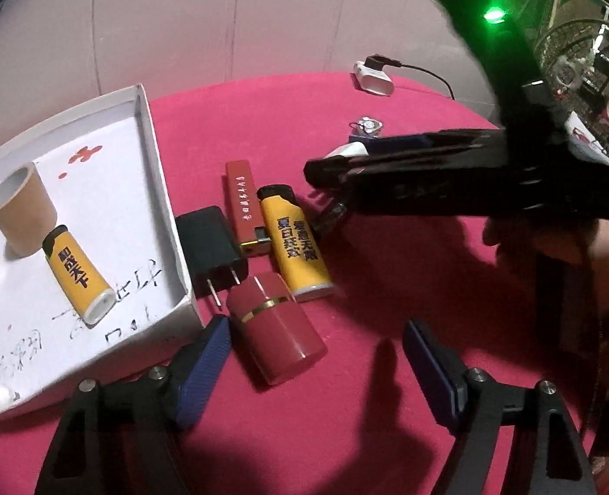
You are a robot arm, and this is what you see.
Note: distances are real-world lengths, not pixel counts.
Say how far point (x=454, y=318) is from point (x=388, y=123). 251 mm
How far are point (x=226, y=420) and point (x=227, y=29) from each other? 423 mm
Check which of point (x=275, y=50) and point (x=226, y=420) is farther from the camera. Point (x=275, y=50)
Relative to the camera, is point (x=227, y=29) nearer than point (x=454, y=318)? No
Find the distance between point (x=388, y=123) and the camera. 294 mm
From the camera, how far is point (x=185, y=59)? 271 mm
Are the camera and point (x=189, y=350) more than 40 mm apart? Yes
